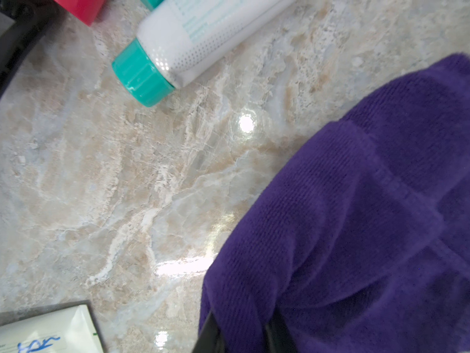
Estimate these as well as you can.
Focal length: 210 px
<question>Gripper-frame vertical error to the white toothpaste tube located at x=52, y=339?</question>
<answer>4.3 inches down</answer>
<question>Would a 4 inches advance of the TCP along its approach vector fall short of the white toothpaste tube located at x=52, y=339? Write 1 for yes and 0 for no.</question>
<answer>0</answer>
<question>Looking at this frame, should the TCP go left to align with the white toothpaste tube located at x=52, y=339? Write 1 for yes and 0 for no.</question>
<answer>1</answer>
